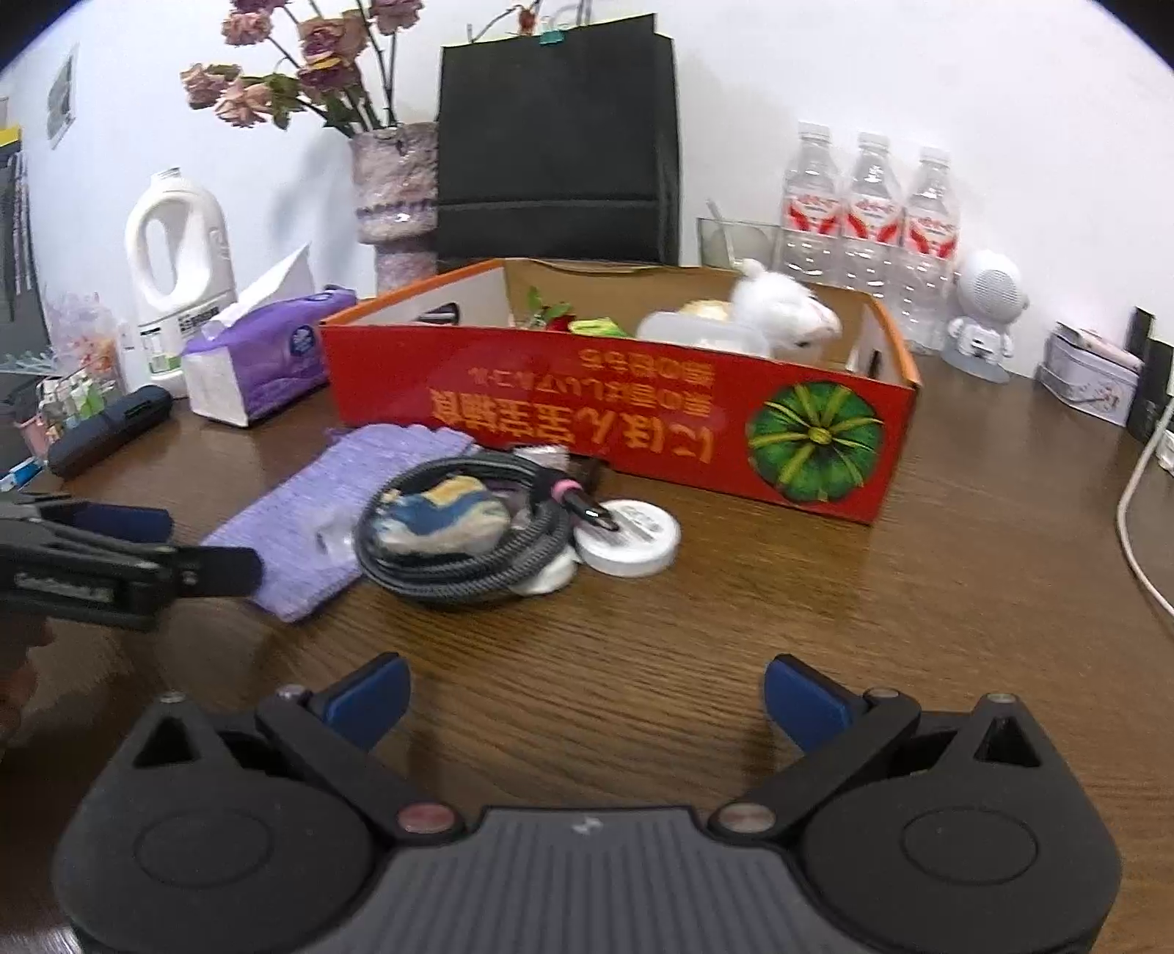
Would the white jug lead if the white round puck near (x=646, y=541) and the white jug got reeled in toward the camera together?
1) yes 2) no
2)

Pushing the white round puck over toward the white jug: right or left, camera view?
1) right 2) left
2)

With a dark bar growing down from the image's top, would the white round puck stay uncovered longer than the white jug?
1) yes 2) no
1)

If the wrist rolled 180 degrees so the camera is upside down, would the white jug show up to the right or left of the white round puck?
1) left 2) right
2)

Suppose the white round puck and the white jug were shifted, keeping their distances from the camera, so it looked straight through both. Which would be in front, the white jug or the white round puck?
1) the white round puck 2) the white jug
1)

